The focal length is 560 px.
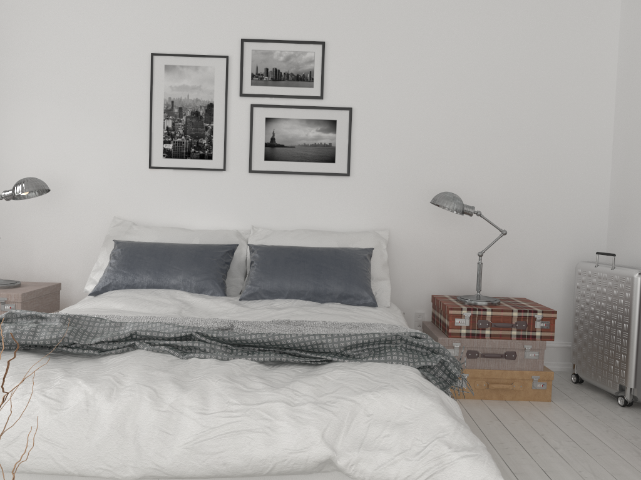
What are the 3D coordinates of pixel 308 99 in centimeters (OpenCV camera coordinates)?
(-8, -100, 394)

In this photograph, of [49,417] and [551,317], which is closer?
[49,417]

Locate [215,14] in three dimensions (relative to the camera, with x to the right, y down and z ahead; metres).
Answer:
(-0.74, -1.59, 3.91)

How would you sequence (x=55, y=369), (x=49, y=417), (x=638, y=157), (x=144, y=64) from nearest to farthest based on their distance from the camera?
(x=49, y=417) → (x=55, y=369) → (x=638, y=157) → (x=144, y=64)

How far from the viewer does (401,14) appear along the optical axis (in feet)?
12.9

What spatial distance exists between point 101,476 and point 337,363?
2.83 feet

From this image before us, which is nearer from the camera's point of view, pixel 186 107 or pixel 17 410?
pixel 17 410

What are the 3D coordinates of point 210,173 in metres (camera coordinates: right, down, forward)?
(-0.79, -0.48, 3.97)

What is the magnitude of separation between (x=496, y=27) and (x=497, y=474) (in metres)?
3.28

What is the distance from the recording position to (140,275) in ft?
10.9

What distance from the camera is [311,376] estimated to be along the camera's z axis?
1.92 meters

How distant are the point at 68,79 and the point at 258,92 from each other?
1.35m

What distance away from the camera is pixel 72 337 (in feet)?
6.99

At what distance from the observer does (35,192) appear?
141 inches

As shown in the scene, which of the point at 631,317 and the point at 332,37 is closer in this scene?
the point at 631,317

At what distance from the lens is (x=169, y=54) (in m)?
3.91

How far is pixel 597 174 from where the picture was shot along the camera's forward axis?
3.98 metres

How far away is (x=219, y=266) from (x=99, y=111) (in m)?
1.53

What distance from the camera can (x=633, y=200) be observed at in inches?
145

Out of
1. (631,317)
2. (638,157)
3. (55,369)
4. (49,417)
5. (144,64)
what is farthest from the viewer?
(144,64)

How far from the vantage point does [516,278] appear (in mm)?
4017

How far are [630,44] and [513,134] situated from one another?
96cm

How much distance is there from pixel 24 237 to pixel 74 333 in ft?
7.21
